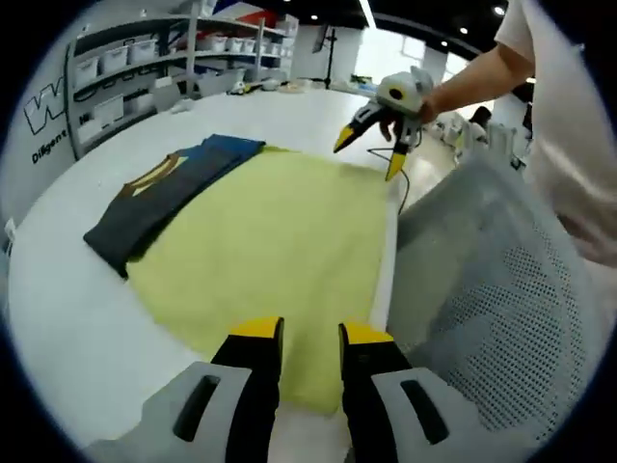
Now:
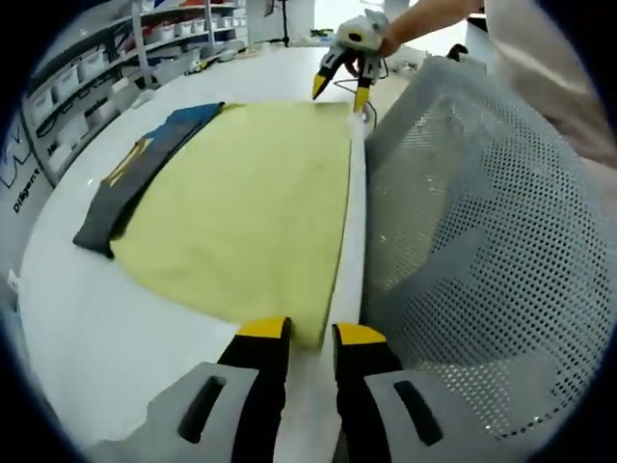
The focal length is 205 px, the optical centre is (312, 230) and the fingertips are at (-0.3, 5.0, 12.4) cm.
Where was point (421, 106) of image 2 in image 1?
[460, 198]
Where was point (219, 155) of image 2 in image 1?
[256, 204]
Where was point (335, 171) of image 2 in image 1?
[368, 247]
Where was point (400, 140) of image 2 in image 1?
[431, 227]
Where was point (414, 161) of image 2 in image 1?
[444, 256]
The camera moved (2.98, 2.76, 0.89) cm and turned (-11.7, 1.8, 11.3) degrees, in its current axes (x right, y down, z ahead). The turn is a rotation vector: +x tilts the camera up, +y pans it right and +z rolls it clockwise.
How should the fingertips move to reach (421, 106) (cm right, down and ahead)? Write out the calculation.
Same point in image 1: (460, 198)
Lens distortion: too large to triangulate
Depth: about 17.0 cm
Right of the camera: about 11.9 cm
Down from the camera: about -13.6 cm
Offset = (right, down, depth) - fingertips = (11.9, -13.6, 17.0) - (-0.3, 5.0, 12.4) = (12.2, -18.6, 4.6) cm
Between the fingers? no
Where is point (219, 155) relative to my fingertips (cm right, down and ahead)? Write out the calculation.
Same point in image 1: (256, 204)
Lens distortion: too large to triangulate
Depth: about 23.5 cm
Right of the camera: about -12.2 cm
Down from the camera: about -9.8 cm
Offset = (right, down, depth) - fingertips = (-12.2, -9.8, 23.5) - (-0.3, 5.0, 12.4) = (-11.9, -14.8, 11.1) cm
Between the fingers? no
